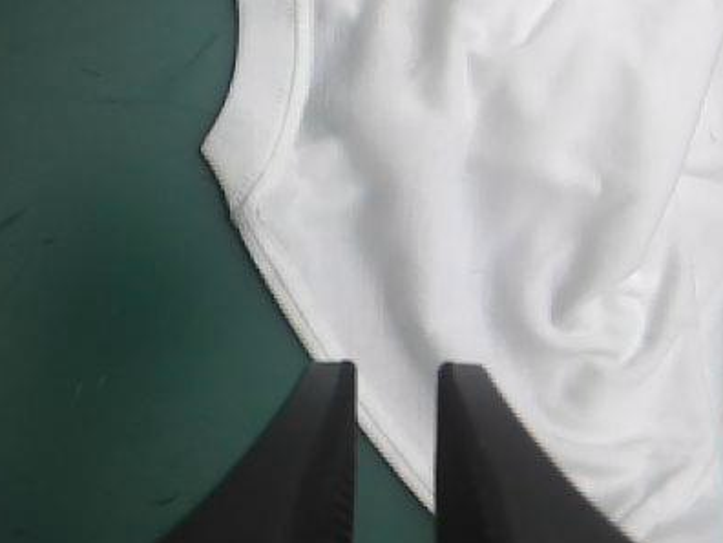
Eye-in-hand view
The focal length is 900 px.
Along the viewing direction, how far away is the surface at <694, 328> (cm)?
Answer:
35.2
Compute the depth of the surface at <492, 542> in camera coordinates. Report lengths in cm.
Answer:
8.1
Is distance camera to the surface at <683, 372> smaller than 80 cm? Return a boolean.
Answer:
True
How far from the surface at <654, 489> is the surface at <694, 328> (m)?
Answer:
0.063
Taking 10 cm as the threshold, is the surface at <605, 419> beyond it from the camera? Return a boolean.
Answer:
True
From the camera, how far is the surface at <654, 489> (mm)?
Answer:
354
